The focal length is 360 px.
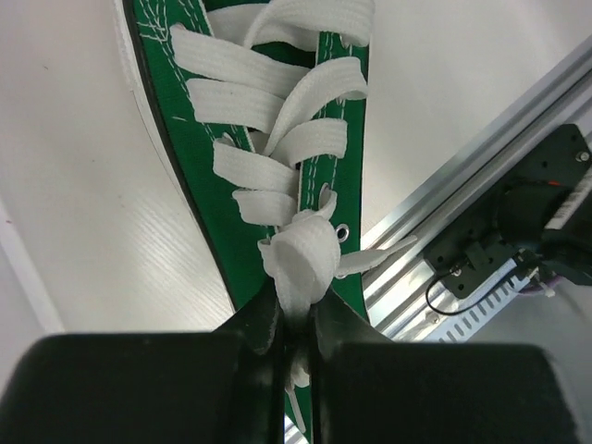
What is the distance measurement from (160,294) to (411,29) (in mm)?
316

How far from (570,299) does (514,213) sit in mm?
180

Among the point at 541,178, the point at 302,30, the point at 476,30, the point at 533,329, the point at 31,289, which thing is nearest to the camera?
the point at 302,30

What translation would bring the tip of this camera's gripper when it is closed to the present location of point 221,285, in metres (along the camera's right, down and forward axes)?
(-0.069, 0.036, 0.171)

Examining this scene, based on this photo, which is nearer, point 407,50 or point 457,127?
point 407,50

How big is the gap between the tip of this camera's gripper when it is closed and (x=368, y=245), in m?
0.205

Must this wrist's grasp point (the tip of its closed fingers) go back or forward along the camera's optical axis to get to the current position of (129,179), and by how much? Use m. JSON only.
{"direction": "forward", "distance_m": 0.138}

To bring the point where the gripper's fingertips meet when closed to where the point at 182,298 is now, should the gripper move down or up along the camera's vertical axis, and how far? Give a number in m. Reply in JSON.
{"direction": "down", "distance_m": 0.047}

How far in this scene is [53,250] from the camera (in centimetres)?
28.5

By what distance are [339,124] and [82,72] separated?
9.43 inches

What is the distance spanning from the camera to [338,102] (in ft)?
0.416

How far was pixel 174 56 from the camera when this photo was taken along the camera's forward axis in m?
0.119

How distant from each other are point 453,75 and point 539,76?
9.4 cm

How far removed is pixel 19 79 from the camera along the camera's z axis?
0.259 m

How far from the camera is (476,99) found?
0.338 meters

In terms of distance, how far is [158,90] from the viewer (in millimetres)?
126

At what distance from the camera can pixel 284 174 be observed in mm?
120

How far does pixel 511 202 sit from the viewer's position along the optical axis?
32.5cm

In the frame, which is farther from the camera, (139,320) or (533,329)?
(533,329)

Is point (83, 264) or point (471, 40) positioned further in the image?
point (471, 40)

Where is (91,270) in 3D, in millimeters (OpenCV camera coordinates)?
(-172, 39, 294)

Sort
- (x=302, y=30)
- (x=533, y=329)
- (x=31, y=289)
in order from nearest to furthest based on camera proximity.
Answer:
(x=302, y=30), (x=31, y=289), (x=533, y=329)

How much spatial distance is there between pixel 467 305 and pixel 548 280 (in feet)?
0.331

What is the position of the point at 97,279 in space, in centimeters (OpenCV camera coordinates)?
(-16.8, 4.6, 29.7)

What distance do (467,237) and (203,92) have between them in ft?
1.018

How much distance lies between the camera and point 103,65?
10.55 inches

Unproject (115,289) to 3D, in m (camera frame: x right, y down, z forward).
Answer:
(-0.156, 0.055, 0.301)
